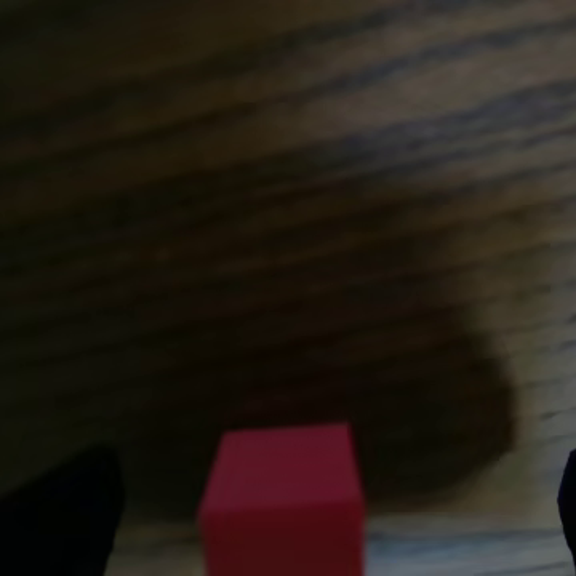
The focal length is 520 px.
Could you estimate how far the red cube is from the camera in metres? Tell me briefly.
The camera is 0.080 metres from the red cube.
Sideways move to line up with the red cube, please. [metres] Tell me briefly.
0.007 metres to the left to line up with the red cube.
